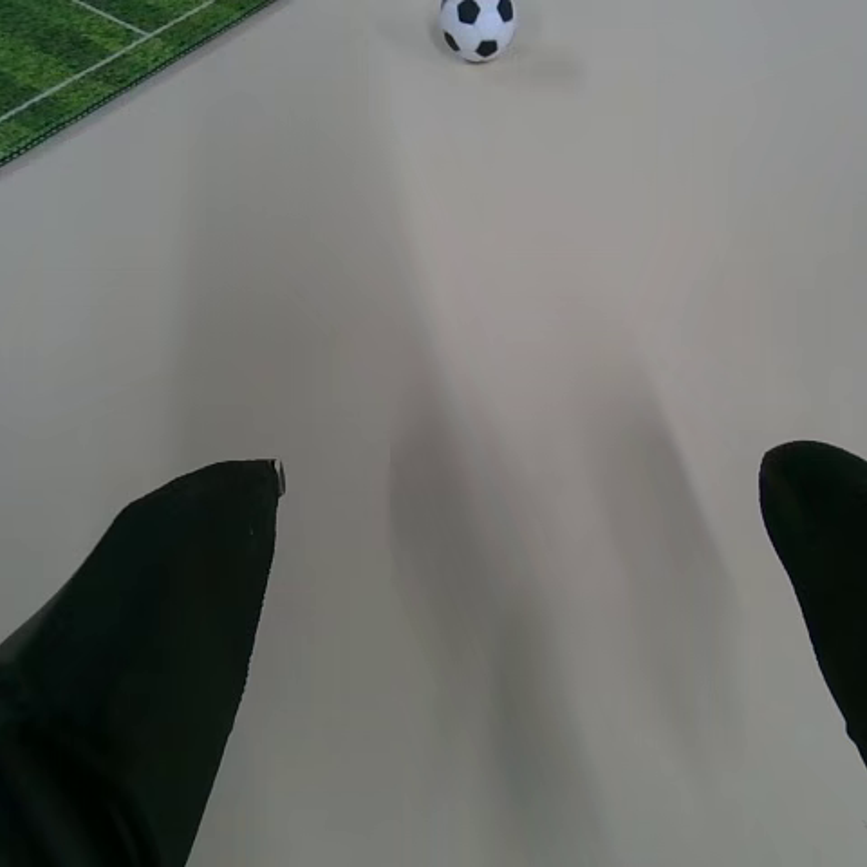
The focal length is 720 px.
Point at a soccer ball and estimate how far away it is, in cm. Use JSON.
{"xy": [475, 26], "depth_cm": 21.1}
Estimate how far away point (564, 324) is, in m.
0.17
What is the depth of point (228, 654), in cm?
7.9
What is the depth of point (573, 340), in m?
0.17
